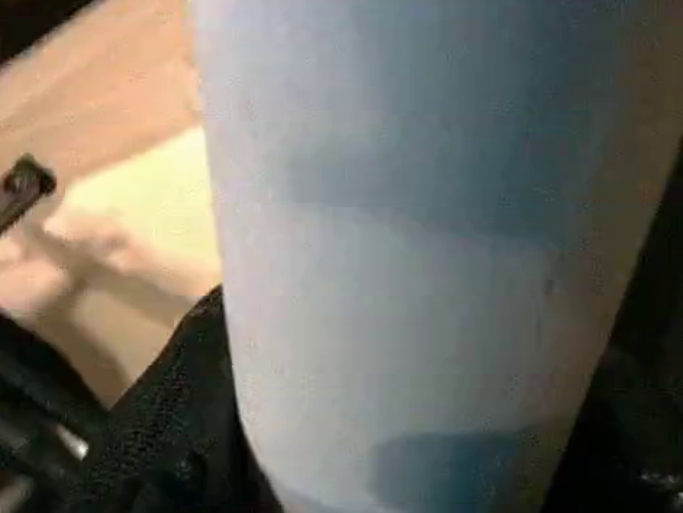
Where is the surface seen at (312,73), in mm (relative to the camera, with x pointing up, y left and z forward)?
(14, 2, 44)

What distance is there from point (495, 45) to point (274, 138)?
0.062 ft

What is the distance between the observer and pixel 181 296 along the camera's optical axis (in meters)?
0.286

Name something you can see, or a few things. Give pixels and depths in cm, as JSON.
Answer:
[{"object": "leg", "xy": [437, 190], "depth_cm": 4.7}]

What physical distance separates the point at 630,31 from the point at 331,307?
3.3 centimetres

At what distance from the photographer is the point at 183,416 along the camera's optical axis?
71 millimetres

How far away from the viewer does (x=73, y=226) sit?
0.332 m

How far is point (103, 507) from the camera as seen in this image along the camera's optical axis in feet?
0.198

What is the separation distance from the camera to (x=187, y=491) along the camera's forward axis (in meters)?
0.065

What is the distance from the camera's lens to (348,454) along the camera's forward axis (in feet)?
0.202

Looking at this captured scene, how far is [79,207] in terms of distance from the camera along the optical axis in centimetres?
34.2

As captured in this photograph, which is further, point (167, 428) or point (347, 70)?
point (167, 428)

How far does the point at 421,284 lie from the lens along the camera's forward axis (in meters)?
0.051

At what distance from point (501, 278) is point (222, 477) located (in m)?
0.042

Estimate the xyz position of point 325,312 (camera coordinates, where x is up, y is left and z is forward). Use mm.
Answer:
(-5, 2, 55)

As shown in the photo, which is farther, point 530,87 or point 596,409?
point 596,409

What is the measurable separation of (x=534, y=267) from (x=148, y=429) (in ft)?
0.158
